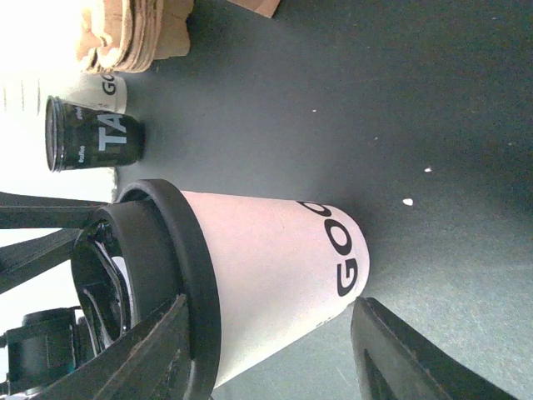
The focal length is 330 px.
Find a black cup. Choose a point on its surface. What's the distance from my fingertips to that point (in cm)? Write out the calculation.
Where the fingertips would meet: pixel (272, 314), depth ≈ 9.6 cm
Black cup: pixel (86, 137), depth ≈ 36.5 cm
Ahead = object depth - fingertip depth = 36.5 - 9.6 = 26.9 cm
Right of the fingertips ≈ -20.2 cm
Down from the fingertips ≈ -10.5 cm
Total distance = sqrt(ahead^2 + right^2 + down^2) = sqrt(26.9^2 + (-20.2)^2 + (-10.5)^2) = 35.2 cm
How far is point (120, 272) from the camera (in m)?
0.11
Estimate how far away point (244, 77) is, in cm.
25.3
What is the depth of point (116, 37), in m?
0.33
